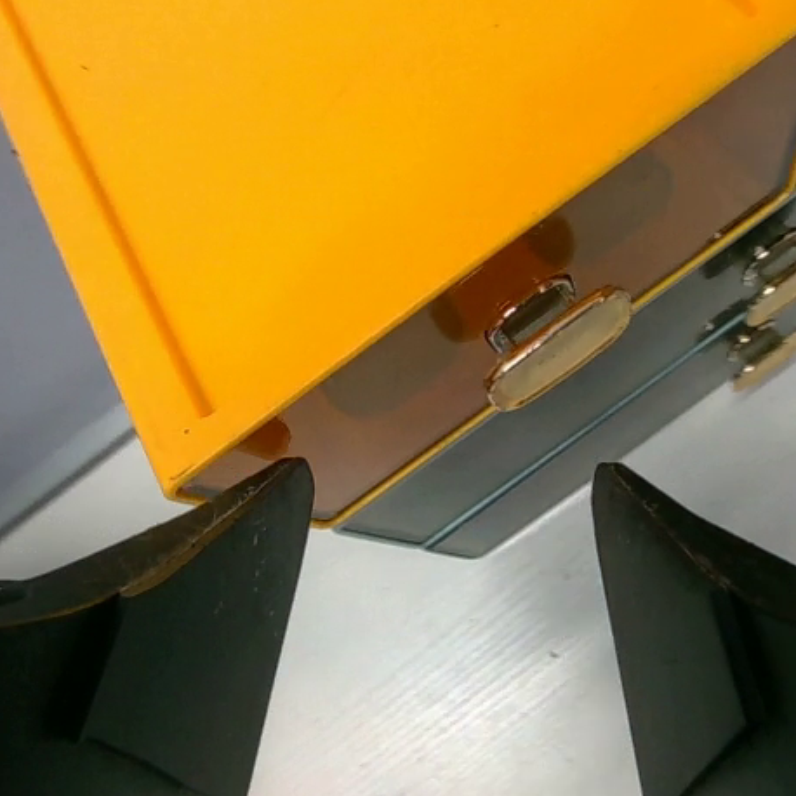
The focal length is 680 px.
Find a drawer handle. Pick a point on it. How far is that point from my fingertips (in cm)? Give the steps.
Where the fingertips would meet: at (450, 474), depth ≈ 14.9 cm
Drawer handle: at (546, 334), depth ≈ 14.3 cm
Ahead = object depth - fingertip depth = 14.3 - 14.9 = -0.6 cm
Right of the fingertips ≈ 2.0 cm
Down from the fingertips ≈ -3.0 cm
Distance = sqrt(ahead^2 + right^2 + down^2) = sqrt((-0.6)^2 + 2.0^2 + (-3.0)^2) = 3.7 cm
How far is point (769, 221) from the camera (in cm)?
19.5
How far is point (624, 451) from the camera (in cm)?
33.3
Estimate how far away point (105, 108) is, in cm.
16.2
